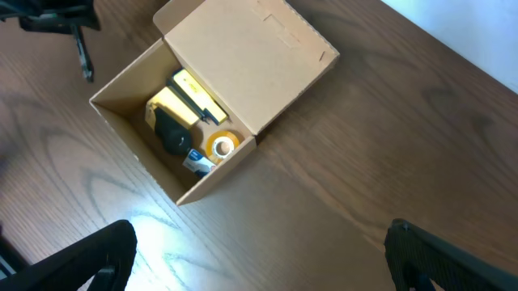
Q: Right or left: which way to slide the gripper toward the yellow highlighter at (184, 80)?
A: Left.
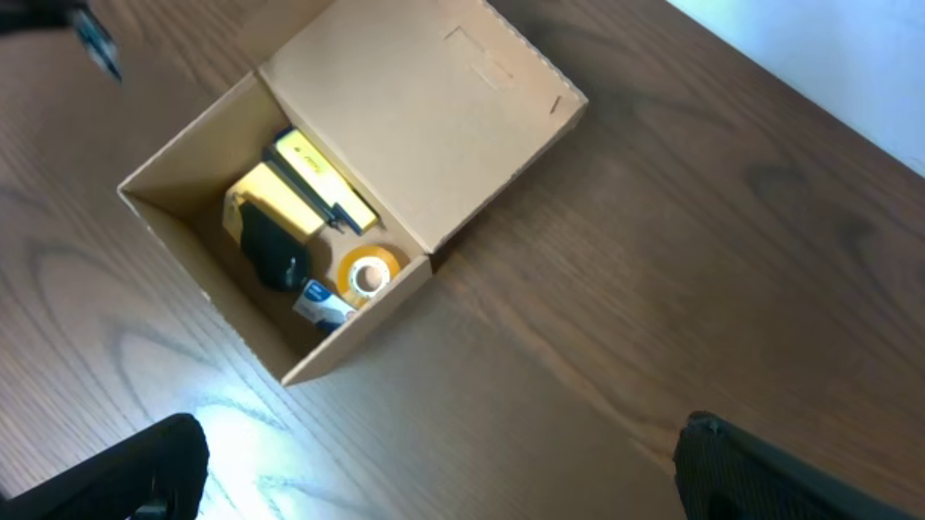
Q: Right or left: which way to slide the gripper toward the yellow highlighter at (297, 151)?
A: Left.
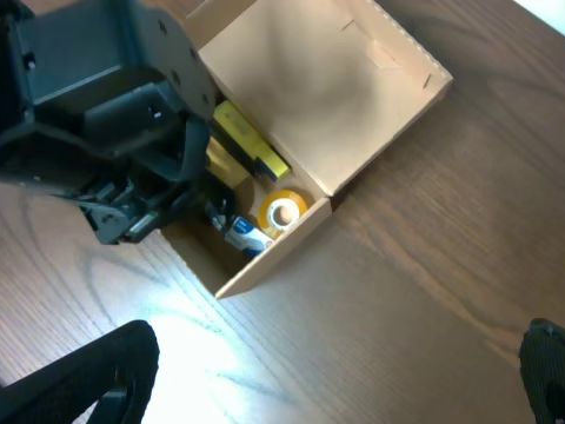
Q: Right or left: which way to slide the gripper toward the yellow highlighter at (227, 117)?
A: Left.
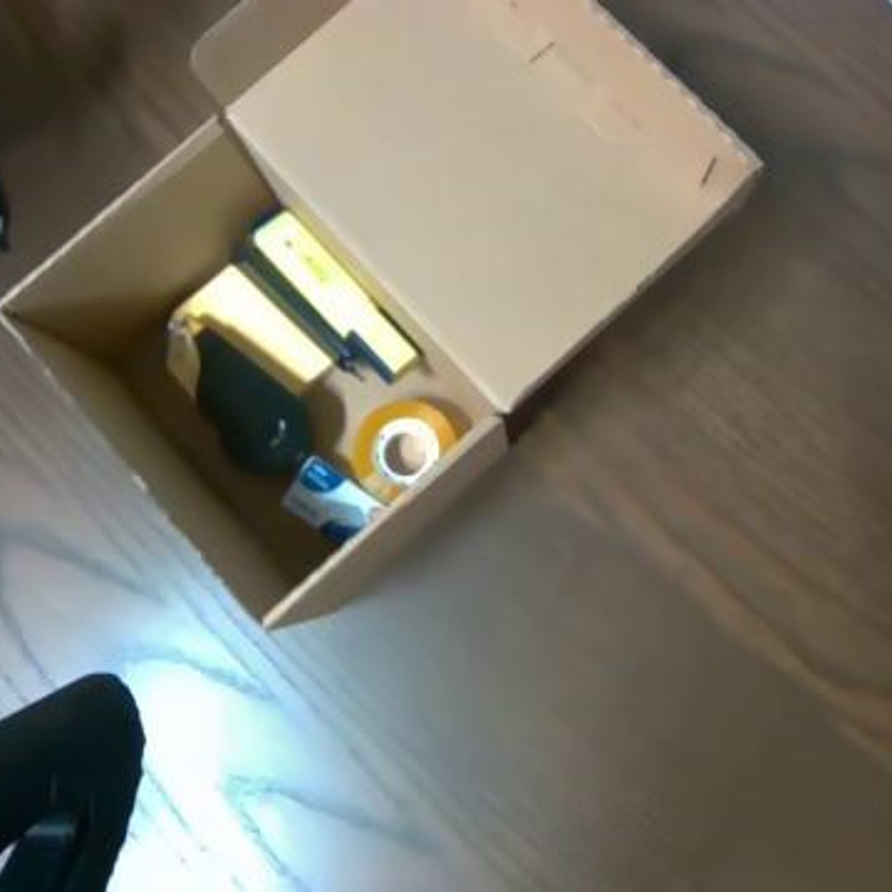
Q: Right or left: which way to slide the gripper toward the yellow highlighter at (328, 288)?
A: Left.
